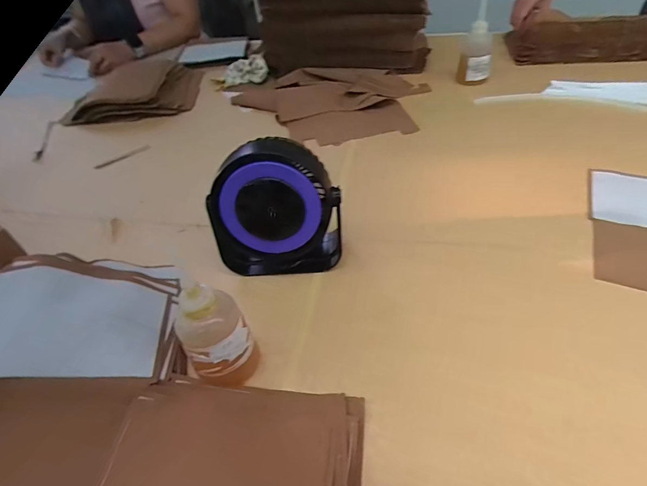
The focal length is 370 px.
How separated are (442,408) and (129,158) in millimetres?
716

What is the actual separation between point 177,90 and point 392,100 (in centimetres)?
51.1

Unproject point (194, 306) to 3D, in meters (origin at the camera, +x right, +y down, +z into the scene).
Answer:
(-0.106, 0.053, 0.303)

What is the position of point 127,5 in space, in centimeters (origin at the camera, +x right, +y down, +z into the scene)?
(-58.1, -70.4, 108.8)

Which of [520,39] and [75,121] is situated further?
[520,39]

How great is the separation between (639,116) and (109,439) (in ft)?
2.92

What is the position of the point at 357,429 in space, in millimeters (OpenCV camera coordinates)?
(30, 164, 324)

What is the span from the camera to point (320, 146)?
26.47 inches

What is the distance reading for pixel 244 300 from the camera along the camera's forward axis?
0.45m

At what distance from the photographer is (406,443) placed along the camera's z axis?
331 mm

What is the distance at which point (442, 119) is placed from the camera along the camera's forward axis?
704 mm

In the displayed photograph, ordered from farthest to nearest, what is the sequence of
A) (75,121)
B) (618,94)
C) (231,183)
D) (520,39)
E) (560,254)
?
(520,39), (75,121), (618,94), (560,254), (231,183)

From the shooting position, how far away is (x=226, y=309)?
0.33m

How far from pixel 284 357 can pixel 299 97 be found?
576mm

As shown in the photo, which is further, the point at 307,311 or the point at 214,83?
the point at 214,83

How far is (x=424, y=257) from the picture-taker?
1.583ft

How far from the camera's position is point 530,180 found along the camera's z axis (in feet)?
1.85

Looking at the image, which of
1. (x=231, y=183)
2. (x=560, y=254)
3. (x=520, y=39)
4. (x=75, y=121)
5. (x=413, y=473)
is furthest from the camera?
(x=520, y=39)

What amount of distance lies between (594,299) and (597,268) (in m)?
0.04

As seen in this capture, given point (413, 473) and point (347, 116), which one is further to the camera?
point (347, 116)

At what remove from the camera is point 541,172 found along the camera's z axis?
57.4 cm

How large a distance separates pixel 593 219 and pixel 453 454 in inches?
14.20

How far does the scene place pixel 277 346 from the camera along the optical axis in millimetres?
402
